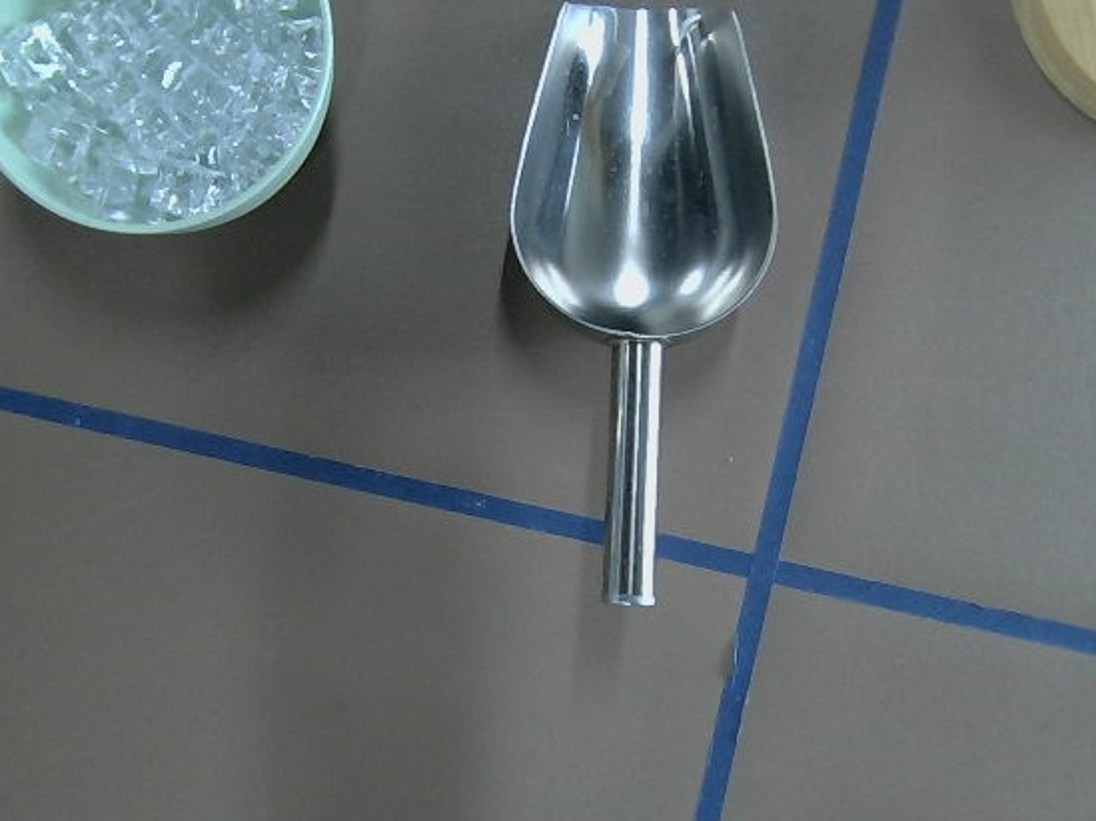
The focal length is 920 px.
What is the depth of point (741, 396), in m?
0.379
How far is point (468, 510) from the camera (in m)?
0.379
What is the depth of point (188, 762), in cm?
37.9
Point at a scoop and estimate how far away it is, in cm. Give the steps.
Location: (641, 198)
Edges: (643, 8), (643, 604)
Apparent span = 604 - 8 = 596 px
Physical span: about 23.6 cm
Distance from the camera = focal length * physical span / apparent span = 920 * 23.6 / 596 = 36.4 cm
